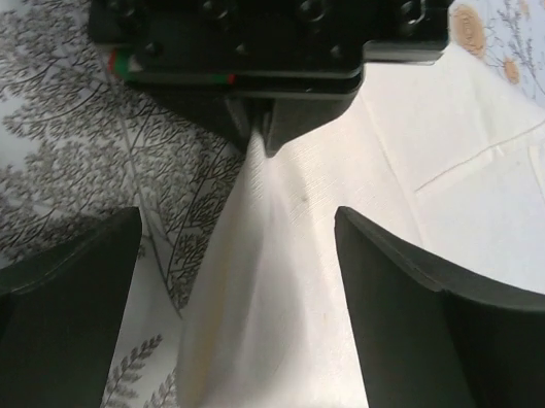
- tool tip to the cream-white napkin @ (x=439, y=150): 15.4 cm.
